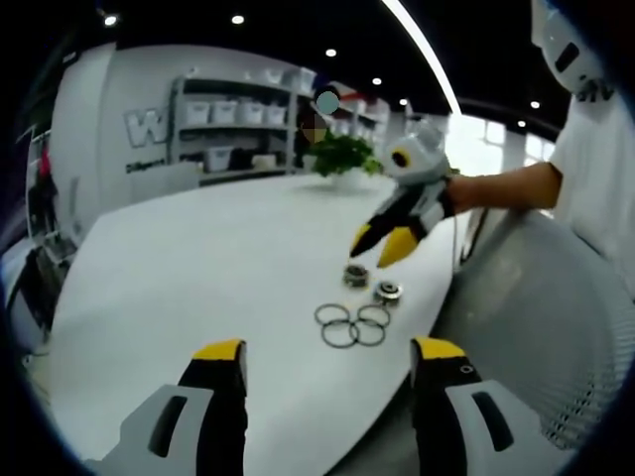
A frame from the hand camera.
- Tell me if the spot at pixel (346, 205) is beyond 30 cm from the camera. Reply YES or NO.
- YES
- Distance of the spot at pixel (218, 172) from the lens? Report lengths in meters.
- Approx. 2.051 m
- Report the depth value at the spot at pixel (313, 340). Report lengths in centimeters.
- Approx. 22.2 cm
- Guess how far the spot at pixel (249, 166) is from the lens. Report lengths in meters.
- Approx. 2.310 m
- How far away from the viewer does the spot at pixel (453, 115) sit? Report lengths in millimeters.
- Approx. 3650 mm
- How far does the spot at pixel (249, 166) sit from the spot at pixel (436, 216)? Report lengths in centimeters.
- Approx. 250.4 cm
